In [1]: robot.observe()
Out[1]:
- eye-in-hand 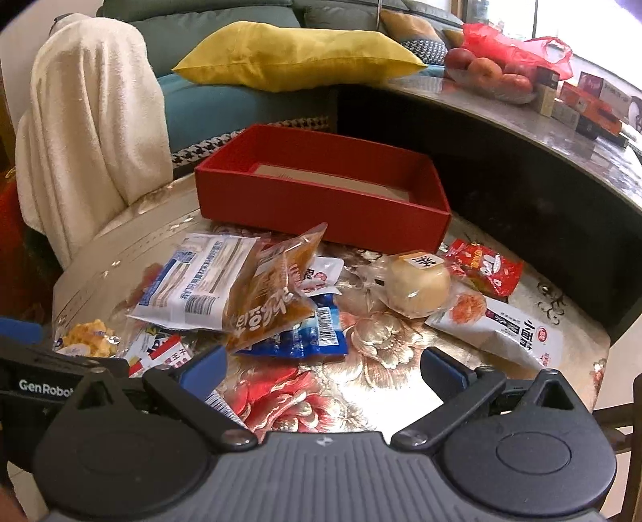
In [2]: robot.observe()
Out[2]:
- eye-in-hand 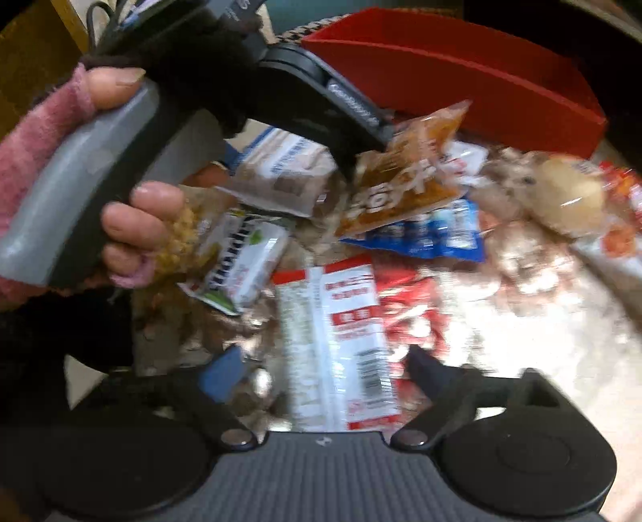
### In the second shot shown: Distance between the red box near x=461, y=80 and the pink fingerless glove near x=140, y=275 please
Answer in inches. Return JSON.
{"value_in": 9.7}

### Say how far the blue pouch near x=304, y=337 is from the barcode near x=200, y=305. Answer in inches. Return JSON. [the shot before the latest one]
{"value_in": 3.5}

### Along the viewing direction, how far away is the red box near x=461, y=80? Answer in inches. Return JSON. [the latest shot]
{"value_in": 6.9}

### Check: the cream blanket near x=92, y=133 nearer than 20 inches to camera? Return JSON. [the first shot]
{"value": true}

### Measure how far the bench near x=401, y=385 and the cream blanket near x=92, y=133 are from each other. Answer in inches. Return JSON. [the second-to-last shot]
{"value_in": 18.8}

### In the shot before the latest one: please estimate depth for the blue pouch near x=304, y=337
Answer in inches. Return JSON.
{"value_in": 9.1}

